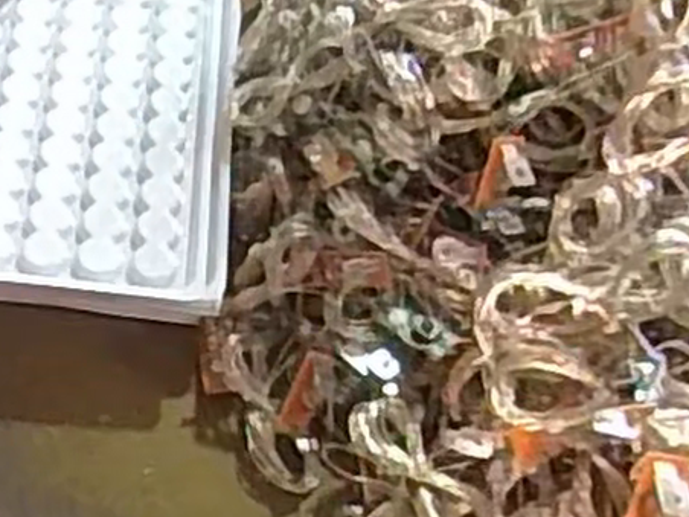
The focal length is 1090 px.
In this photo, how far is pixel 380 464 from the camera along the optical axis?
0.302 meters

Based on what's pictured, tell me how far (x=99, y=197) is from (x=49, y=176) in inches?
0.67

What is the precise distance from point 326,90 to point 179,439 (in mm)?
112

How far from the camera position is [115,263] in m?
0.306

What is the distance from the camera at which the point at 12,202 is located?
31.0 cm

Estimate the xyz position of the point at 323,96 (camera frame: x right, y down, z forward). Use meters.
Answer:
(-0.007, -0.049, 0.334)

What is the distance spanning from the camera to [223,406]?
1.058 feet

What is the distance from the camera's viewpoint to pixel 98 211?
1.028 feet

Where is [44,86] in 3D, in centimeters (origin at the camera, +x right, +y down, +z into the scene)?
(-9.4, -5.4, 33.3)

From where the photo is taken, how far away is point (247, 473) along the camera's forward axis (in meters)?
0.317

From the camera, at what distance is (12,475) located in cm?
30.4

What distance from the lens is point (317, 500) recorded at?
1.034 ft

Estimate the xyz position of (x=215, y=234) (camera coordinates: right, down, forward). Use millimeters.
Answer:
(-39, -7, 323)

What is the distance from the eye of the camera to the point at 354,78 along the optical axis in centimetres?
33.2
